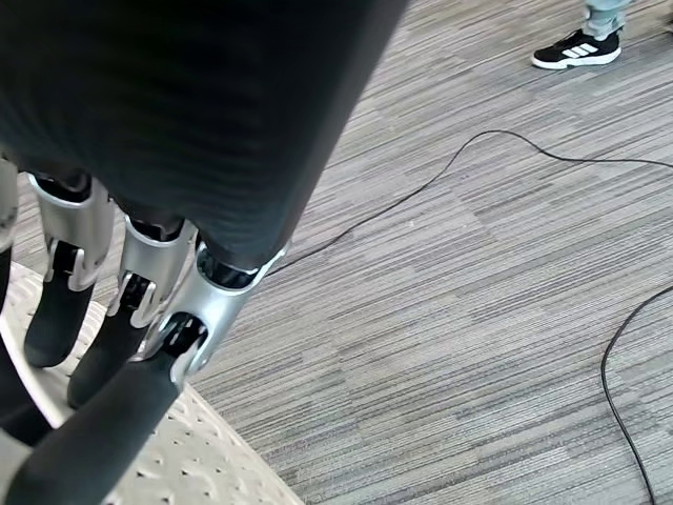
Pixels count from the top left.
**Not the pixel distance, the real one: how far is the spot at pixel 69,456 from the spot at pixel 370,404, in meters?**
approx 0.895 m

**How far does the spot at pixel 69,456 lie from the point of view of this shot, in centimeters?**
7.3 cm from the camera.

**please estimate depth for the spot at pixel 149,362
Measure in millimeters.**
The depth is 90 mm.

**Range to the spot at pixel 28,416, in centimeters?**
Estimated at 13.0 cm.

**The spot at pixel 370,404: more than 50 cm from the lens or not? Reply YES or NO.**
YES

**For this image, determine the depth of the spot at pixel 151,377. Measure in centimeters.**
Roughly 8.8 cm.

